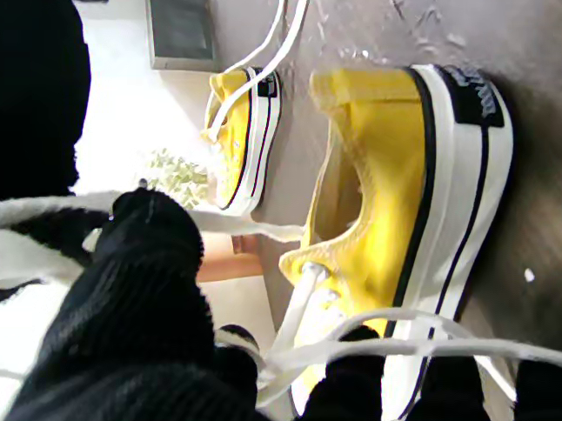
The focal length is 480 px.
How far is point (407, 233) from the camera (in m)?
0.155
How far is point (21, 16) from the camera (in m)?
0.153
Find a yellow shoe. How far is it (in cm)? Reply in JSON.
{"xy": [413, 175], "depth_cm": 14.7}
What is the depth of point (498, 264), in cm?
16.9
